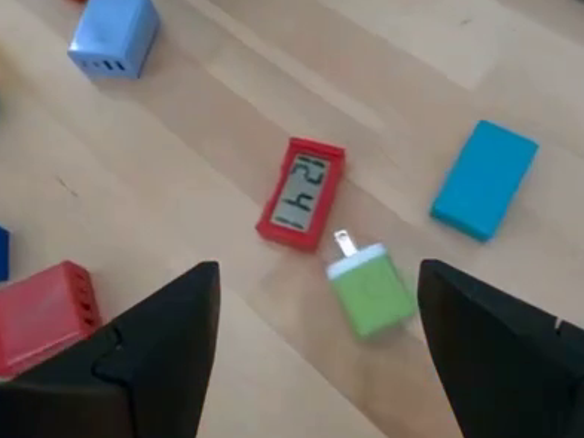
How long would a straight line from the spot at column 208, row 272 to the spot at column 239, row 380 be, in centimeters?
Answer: around 17.7 centimeters
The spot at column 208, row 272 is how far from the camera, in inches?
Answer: around 3.9 inches
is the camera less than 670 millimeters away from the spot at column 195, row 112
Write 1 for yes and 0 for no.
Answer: 1
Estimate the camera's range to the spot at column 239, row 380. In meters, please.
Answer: around 0.259 meters
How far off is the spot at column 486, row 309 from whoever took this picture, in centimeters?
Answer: around 8.0 centimeters
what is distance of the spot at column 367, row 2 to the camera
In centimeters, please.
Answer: around 33.2 centimeters
